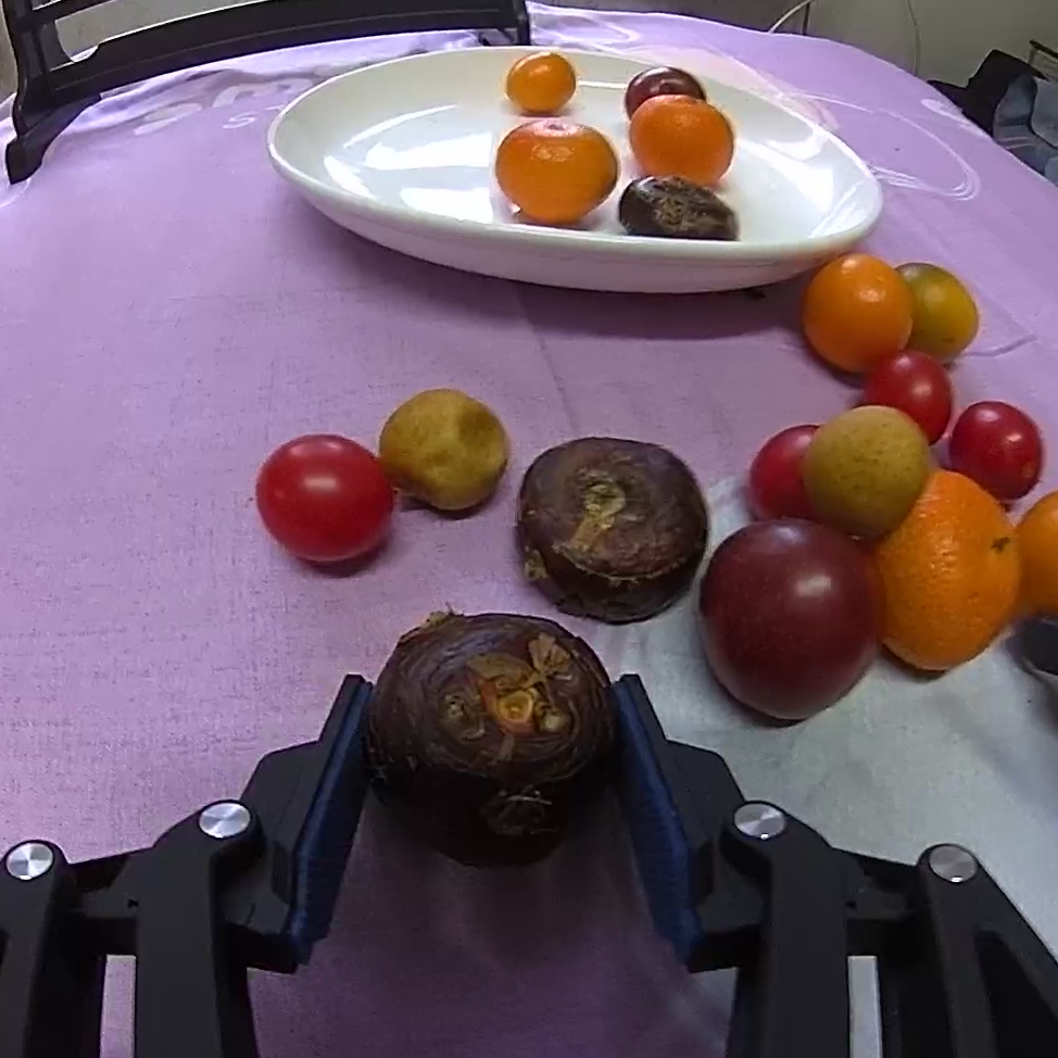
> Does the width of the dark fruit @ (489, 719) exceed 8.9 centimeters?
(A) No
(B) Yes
(A)
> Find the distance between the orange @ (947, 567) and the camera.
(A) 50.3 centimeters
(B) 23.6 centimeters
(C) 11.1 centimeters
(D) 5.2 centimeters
(C)
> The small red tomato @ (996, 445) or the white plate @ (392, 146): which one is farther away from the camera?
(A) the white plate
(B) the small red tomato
(A)
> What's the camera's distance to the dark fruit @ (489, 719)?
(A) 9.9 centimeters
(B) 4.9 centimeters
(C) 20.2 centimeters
(A)
